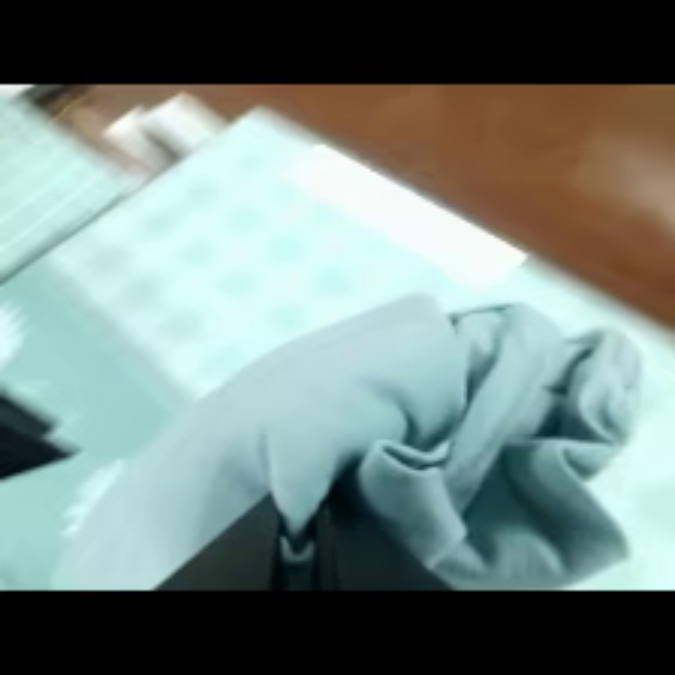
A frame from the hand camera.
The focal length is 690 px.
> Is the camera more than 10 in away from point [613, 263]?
yep
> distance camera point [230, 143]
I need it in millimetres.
931 mm
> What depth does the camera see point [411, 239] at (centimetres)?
78.3 cm
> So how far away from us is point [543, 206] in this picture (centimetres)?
76.8 cm
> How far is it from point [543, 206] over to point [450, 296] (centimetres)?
15.7 cm
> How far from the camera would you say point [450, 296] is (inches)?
28.9 in
